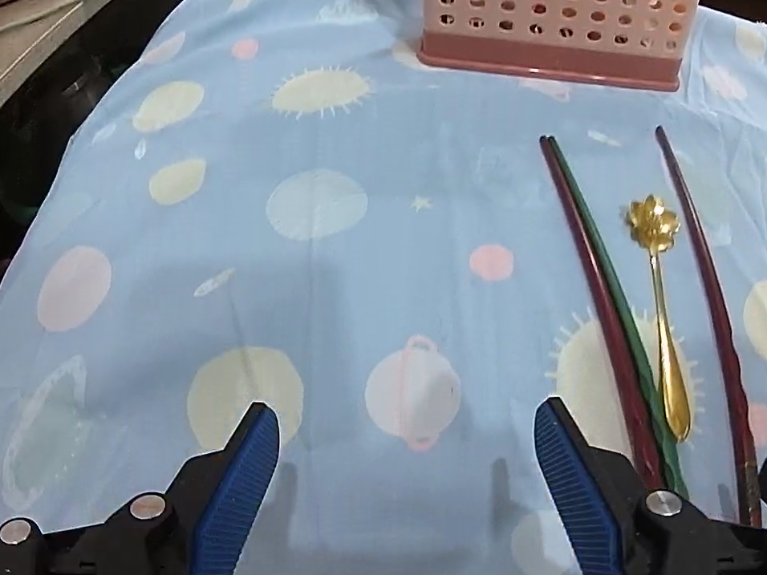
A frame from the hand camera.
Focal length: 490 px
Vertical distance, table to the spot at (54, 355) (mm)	0
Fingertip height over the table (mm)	41
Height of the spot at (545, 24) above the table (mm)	36
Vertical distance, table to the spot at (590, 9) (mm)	51
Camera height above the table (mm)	168
